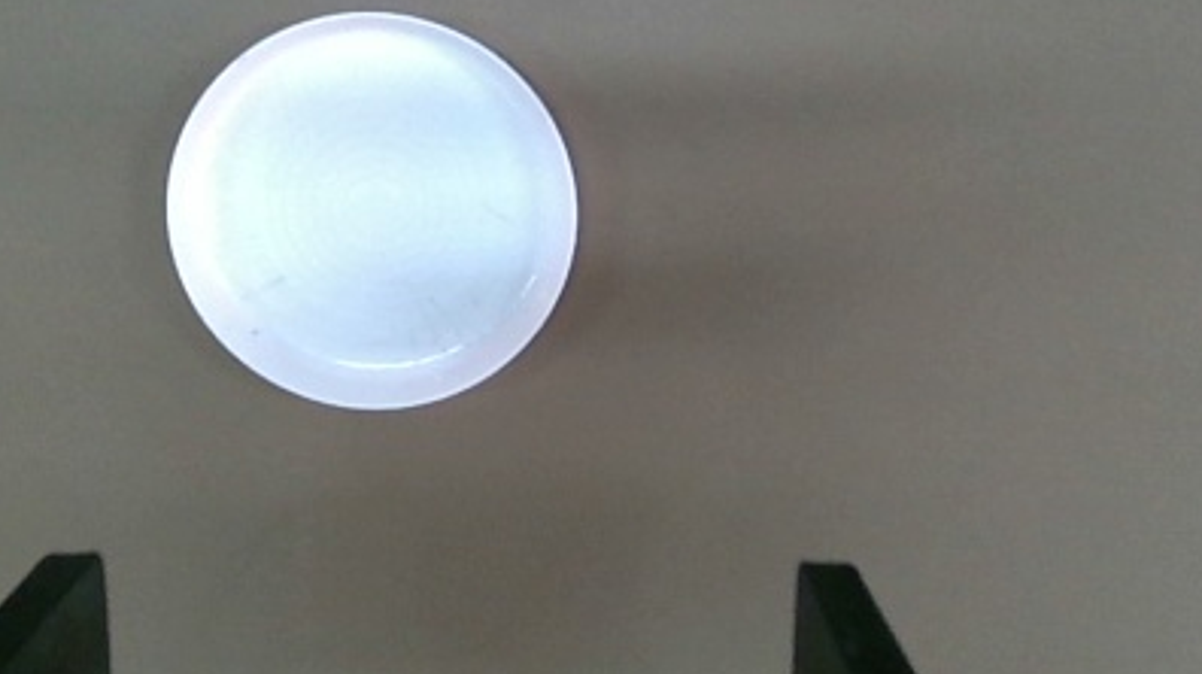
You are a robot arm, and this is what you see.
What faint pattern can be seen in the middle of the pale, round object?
Faint concentric rings
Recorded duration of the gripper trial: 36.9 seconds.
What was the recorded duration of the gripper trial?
The recorded duration of the gripper trial was 36.9 seconds.
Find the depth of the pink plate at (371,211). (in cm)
54.3cm
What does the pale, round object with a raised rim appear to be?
A plate
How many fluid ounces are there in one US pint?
There are 16 US fluid ounces in one US pint.
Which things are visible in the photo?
A whitish plate, two dark gripper fingers and a brownish-grey surface
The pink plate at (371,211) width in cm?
18.5cm
